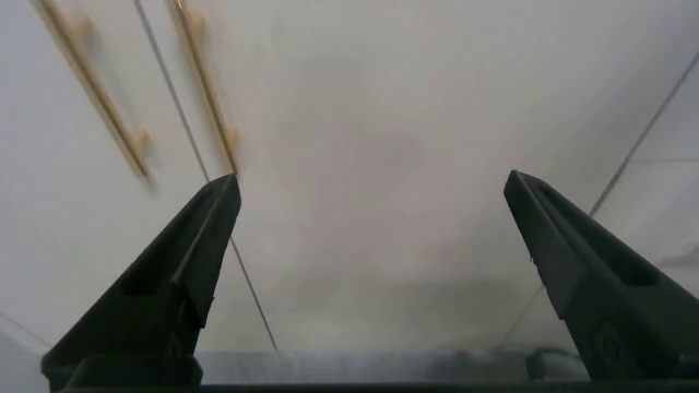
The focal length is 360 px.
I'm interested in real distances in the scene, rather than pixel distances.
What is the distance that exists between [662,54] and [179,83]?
363 mm

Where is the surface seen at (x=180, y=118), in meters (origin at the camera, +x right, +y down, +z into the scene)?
(-0.138, -0.065, 0.287)

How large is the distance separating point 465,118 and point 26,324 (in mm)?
686

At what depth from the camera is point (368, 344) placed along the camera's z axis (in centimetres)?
62.8

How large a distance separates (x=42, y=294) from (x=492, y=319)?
2.158 feet

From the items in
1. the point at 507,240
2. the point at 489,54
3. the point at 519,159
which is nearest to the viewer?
the point at 489,54

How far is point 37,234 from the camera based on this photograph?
384 mm

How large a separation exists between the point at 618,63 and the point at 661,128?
9.5 centimetres

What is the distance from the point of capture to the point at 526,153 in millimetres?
327

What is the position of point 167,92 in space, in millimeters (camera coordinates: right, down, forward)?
(-140, -82, 270)

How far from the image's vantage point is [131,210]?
0.36 meters

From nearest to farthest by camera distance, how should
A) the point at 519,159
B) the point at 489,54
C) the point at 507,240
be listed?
the point at 489,54 < the point at 519,159 < the point at 507,240

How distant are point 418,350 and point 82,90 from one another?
634mm

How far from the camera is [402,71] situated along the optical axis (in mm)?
265

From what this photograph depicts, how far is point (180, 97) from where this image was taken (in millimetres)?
274

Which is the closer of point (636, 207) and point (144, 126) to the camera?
point (144, 126)

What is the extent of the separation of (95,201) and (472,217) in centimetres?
39.2

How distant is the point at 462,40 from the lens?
0.25 m

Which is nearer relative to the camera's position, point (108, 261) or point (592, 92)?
point (592, 92)

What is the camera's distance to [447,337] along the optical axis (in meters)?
0.62

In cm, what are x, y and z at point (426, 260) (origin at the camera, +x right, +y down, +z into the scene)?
(9.5, 7.7, 44.5)

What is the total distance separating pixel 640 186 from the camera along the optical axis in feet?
1.20

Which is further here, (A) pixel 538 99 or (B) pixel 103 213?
(B) pixel 103 213
